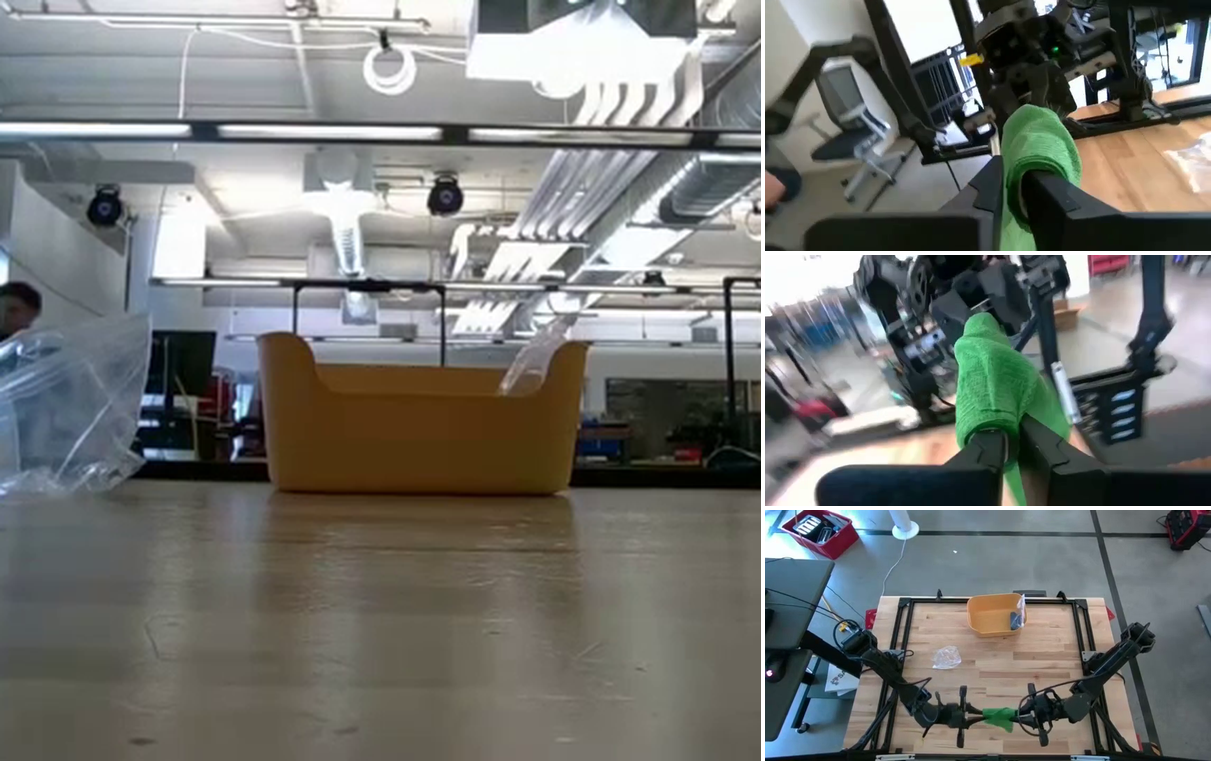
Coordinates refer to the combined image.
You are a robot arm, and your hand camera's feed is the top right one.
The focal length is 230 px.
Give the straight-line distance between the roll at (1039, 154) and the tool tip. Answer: 2.5 centimeters from the fingertips.
